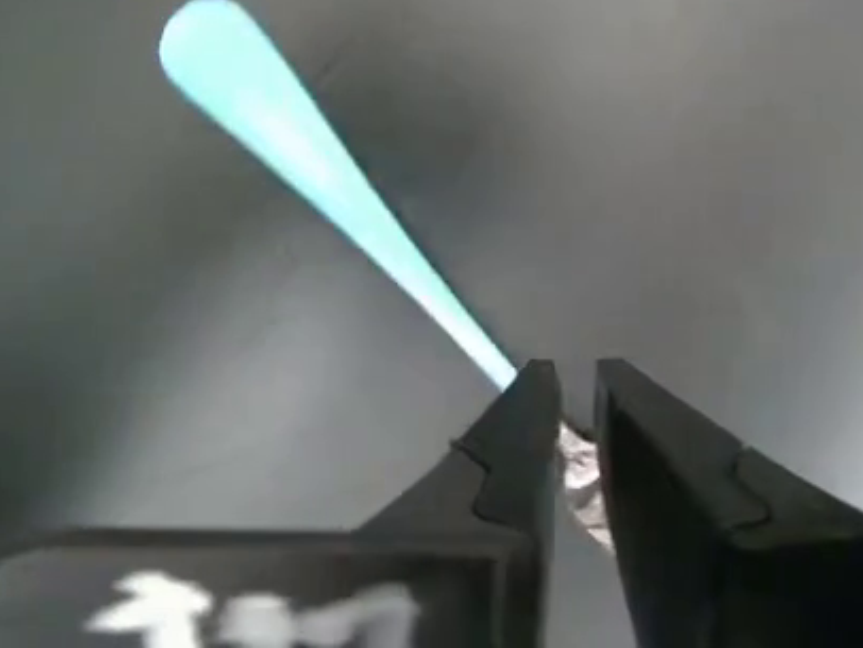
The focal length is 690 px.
Operator: If the end effector should aim straight at the turquoise-handled metal fork located at x=322, y=168, what in-plane move is needed, in cm?
Robot: 5.1 centimetres to the left, 2.3 centimetres up.
Operator: For this image, determine the depth of the turquoise-handled metal fork located at x=322, y=168. Report lengths in cm.
Robot: About 14.7 centimetres.
